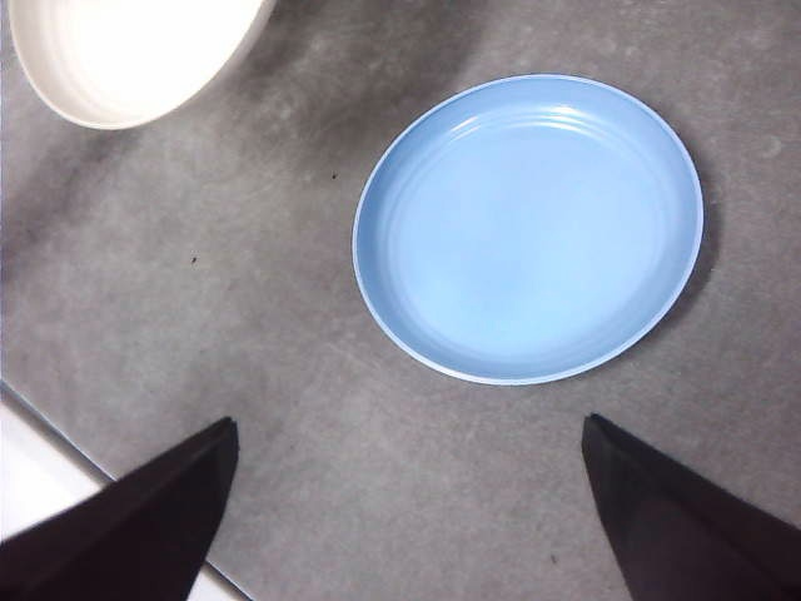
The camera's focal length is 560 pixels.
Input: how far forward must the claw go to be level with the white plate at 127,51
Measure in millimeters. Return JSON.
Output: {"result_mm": 282}
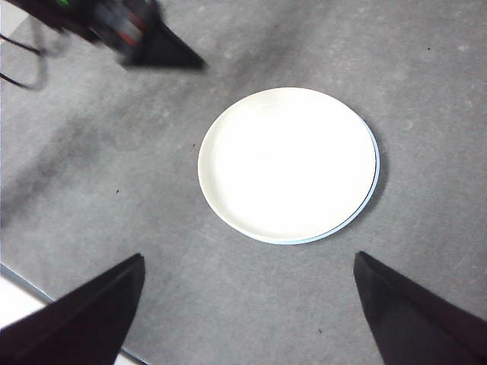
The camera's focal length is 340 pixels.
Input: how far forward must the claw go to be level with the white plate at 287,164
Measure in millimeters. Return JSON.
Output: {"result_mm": 298}
